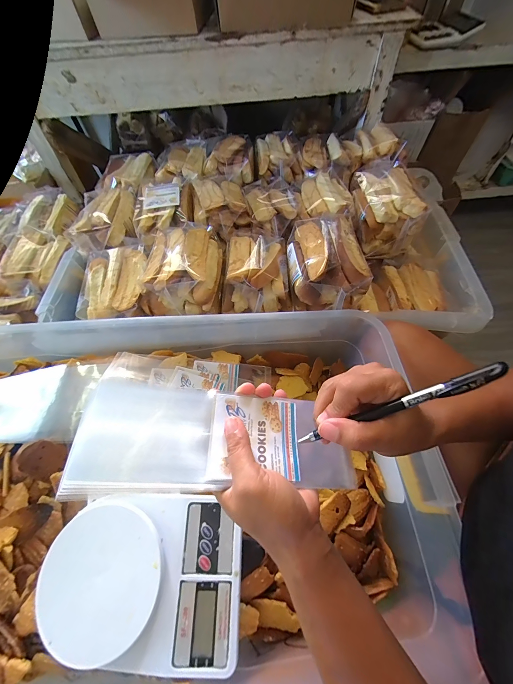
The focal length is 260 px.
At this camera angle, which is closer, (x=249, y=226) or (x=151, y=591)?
(x=151, y=591)

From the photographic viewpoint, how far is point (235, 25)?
0.89 metres

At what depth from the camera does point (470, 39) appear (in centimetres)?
76.6

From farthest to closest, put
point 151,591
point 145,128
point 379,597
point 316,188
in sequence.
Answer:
1. point 145,128
2. point 316,188
3. point 379,597
4. point 151,591

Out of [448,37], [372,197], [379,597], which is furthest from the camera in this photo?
[448,37]

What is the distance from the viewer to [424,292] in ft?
1.66

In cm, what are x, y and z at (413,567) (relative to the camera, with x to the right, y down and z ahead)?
(22.1, 31.7, 37.1)

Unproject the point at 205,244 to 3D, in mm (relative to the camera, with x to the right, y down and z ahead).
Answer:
(-91, -174, 469)

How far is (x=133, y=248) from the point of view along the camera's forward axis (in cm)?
50.6

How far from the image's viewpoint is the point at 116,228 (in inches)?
20.62

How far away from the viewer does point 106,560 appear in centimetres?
29.5

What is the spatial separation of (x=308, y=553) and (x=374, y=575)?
0.32m

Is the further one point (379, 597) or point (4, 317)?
point (4, 317)

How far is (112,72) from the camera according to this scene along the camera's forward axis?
1.898 ft

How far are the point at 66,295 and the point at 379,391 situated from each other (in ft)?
2.00

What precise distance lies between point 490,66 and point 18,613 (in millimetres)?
1699

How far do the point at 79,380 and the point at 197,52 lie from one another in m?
0.70

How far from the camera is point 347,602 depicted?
0.19 m

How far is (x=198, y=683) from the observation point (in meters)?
0.26

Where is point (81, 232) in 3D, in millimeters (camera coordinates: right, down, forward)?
(-334, -209, 504)

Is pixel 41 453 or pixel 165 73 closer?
pixel 41 453

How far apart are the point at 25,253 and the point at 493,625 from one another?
857 millimetres

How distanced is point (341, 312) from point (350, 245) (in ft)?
0.39
